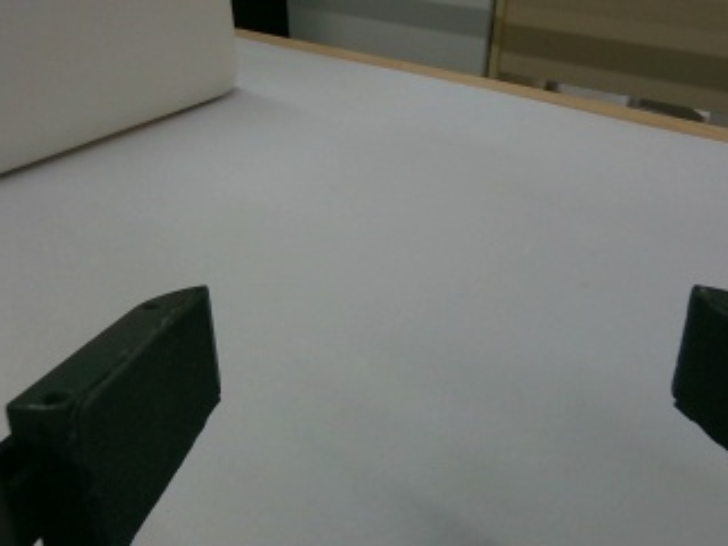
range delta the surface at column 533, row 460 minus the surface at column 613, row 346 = -36mm
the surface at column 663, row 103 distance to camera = 1236mm
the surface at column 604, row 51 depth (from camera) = 1253mm
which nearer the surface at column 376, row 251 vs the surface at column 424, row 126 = the surface at column 376, row 251
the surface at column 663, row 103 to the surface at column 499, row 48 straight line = 477mm
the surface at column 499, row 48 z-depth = 1414mm
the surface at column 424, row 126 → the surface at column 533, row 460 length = 276mm
